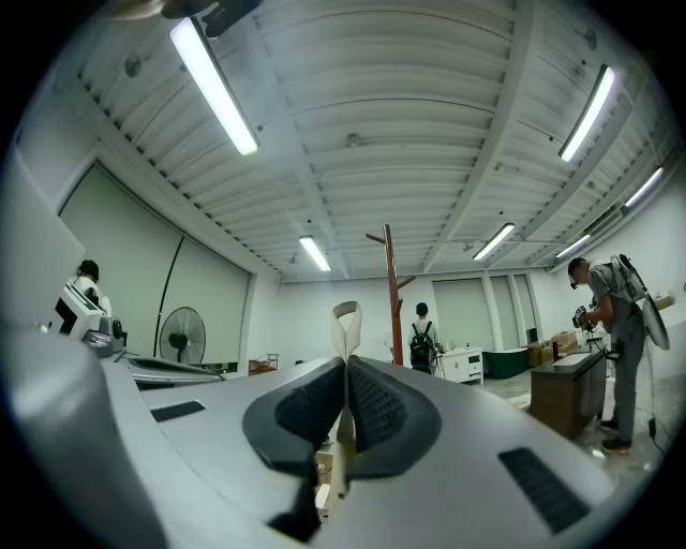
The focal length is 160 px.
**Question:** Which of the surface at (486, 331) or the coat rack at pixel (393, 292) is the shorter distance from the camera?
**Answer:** the coat rack at pixel (393, 292)

